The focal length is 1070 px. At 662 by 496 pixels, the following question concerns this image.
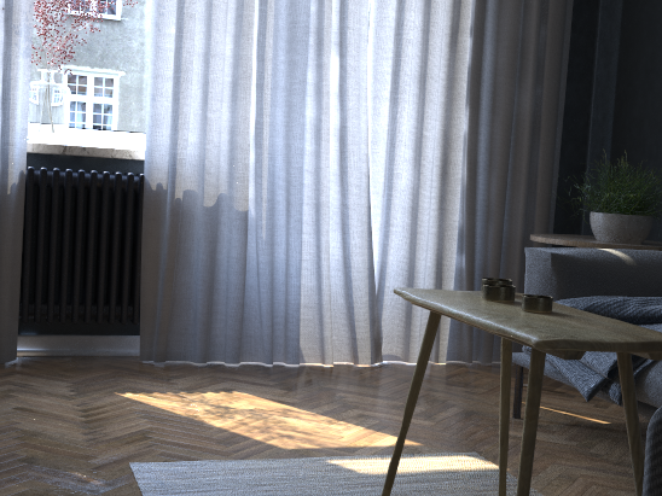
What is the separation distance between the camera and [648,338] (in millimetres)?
1861

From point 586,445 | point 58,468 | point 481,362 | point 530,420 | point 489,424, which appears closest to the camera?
point 530,420

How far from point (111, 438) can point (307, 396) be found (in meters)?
0.90

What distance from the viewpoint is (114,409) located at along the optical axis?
3467 mm

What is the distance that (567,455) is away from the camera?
3.17 metres

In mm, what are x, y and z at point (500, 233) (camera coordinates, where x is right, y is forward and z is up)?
(744, 4655, 63)

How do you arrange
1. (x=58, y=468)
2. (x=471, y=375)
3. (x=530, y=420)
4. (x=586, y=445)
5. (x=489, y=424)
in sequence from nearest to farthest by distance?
(x=530, y=420)
(x=58, y=468)
(x=586, y=445)
(x=489, y=424)
(x=471, y=375)

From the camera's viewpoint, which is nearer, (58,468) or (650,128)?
(58,468)

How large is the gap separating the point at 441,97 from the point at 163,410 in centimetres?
189

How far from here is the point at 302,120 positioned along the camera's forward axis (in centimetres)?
434

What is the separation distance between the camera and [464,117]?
180 inches

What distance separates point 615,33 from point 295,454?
108 inches

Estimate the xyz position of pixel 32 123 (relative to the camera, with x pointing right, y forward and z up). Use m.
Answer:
(-1.16, 4.26, 0.48)

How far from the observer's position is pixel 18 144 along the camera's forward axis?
4.09 m

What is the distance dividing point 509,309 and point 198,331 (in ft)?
7.59

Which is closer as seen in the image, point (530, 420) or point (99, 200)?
point (530, 420)

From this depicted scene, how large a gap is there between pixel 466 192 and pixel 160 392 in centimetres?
163

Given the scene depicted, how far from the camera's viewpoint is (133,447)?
3028 mm

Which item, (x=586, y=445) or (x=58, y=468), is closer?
(x=58, y=468)

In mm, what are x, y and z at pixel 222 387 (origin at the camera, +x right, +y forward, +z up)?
(-387, 3891, -506)

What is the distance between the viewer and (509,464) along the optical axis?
120 inches

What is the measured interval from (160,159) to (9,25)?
73cm

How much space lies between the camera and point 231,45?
429 cm
